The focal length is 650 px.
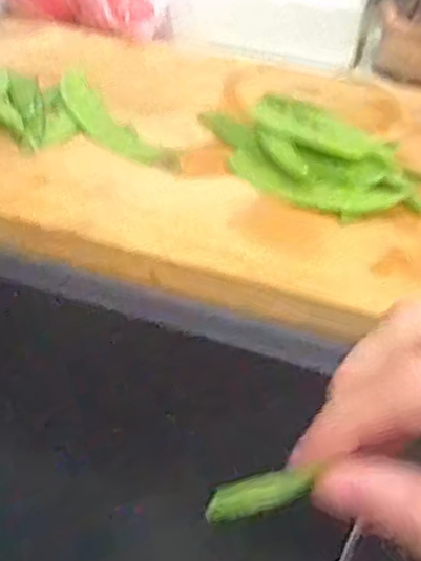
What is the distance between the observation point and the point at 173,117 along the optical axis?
1.262 feet

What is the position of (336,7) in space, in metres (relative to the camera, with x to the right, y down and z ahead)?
(0.105, -0.226, 0.517)

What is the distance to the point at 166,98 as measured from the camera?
0.407m

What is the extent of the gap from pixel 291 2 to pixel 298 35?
28 millimetres

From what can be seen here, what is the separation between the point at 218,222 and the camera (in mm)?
303

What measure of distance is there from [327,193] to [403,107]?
0.156 m

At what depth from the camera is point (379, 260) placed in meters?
0.297

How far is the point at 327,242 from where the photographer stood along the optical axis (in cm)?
30.4

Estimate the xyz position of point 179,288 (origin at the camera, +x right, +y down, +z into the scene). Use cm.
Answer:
(-1.4, 0.2, 28.0)

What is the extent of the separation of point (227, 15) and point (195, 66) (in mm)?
116

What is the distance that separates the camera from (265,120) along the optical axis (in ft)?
1.180

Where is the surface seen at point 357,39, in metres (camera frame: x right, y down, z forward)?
(0.121, -0.200, 0.521)

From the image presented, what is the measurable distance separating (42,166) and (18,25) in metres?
0.226

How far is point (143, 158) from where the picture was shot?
0.340 m

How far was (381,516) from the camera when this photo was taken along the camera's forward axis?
0.657 feet

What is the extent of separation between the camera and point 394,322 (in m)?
0.217
